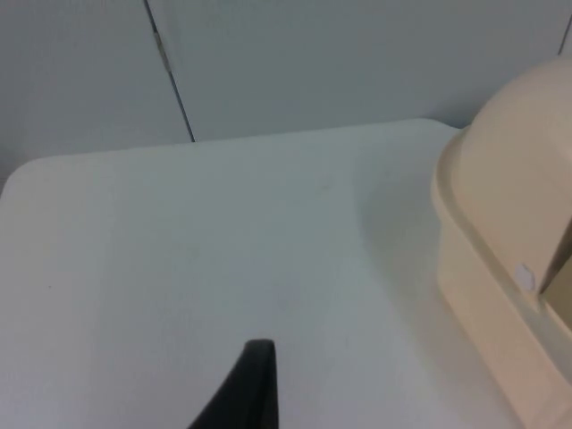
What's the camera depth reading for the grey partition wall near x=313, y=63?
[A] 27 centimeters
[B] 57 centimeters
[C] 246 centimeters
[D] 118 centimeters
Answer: [B]
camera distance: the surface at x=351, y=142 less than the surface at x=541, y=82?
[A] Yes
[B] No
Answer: [B]
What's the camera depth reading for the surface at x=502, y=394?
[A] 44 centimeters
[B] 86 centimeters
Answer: [A]
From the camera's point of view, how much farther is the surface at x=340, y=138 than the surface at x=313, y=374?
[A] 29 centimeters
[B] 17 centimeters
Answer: [B]
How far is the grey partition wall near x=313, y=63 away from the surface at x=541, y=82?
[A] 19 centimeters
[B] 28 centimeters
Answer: [B]
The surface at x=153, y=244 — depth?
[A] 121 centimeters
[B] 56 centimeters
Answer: [B]
